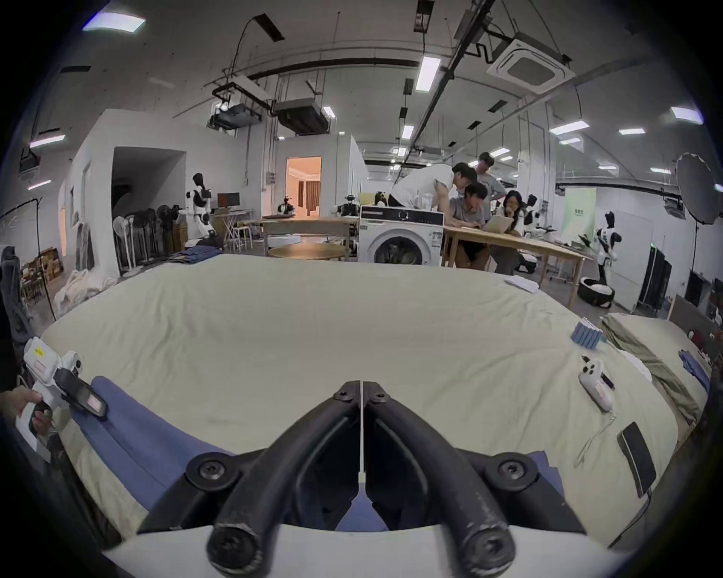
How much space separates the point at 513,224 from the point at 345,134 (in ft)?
17.964

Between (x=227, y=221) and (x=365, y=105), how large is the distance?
21.455 feet

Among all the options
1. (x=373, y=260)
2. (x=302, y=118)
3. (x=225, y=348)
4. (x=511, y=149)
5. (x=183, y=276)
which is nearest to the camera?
(x=225, y=348)

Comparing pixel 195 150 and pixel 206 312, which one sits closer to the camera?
pixel 206 312

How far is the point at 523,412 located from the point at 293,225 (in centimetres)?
166.1

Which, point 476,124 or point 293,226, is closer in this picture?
point 293,226

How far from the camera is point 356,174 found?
22.112 feet

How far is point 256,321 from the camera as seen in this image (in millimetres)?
448

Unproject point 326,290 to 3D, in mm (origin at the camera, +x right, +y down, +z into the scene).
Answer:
(-107, 5, 652)

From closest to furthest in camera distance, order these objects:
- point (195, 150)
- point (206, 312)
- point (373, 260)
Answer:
point (206, 312)
point (373, 260)
point (195, 150)

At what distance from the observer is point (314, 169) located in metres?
5.857

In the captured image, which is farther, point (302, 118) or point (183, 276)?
point (302, 118)

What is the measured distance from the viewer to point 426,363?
358 mm

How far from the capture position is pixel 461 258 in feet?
6.706

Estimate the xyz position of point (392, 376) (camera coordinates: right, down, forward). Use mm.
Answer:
(50, 141, 328)

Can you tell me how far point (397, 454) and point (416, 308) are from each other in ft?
1.714

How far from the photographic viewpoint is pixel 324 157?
545.2 cm

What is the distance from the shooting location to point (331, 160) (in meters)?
5.484

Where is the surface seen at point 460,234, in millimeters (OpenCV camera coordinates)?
(712, -392, 1403)

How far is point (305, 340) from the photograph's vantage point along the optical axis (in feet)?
1.329

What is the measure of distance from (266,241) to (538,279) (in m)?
4.305

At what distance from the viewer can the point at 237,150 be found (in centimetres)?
463.2

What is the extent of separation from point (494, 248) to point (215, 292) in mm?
2532
